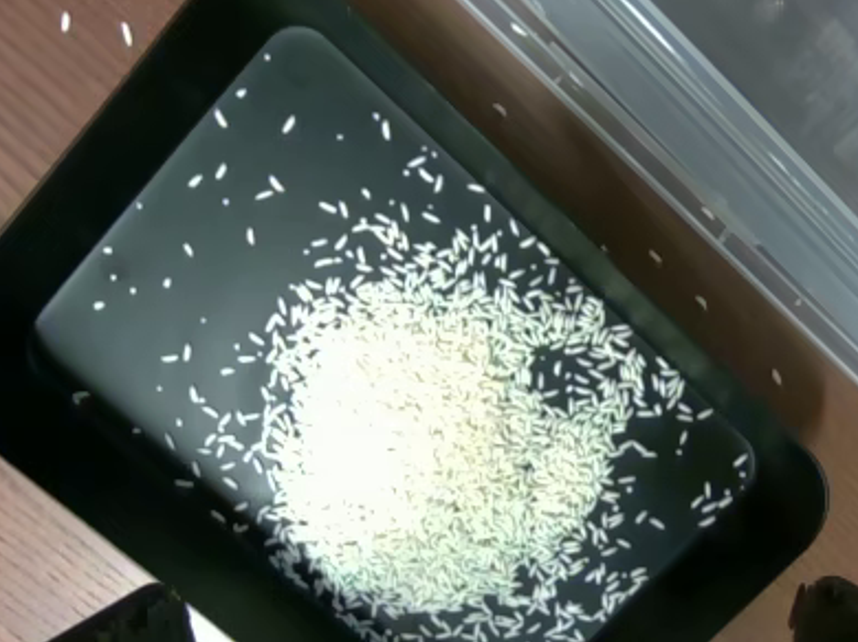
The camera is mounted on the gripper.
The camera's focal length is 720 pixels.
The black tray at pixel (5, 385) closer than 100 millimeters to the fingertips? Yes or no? No.
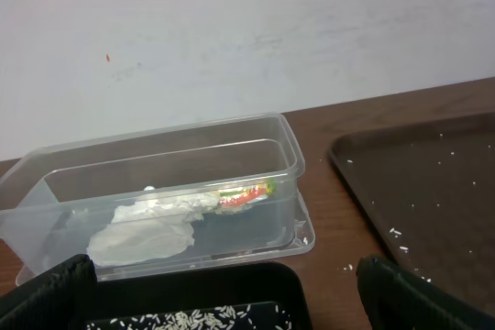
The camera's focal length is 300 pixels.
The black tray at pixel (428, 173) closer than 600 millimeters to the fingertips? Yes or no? Yes.
